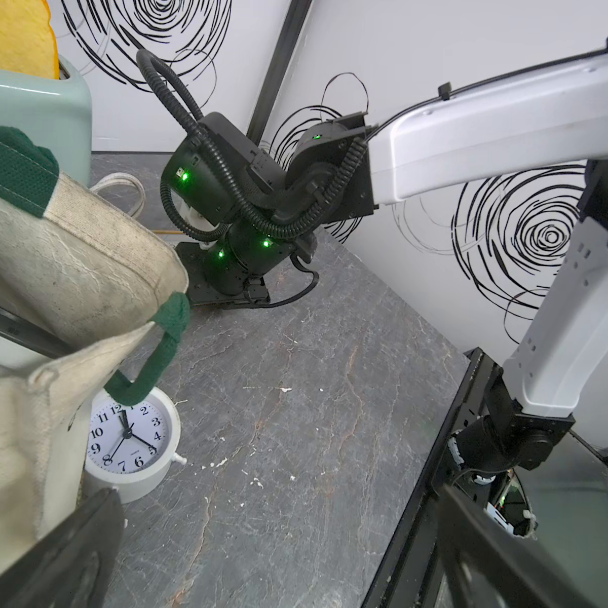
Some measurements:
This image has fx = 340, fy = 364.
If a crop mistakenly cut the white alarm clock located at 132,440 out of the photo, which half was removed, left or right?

left

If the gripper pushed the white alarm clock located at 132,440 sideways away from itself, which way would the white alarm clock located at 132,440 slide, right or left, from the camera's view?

left

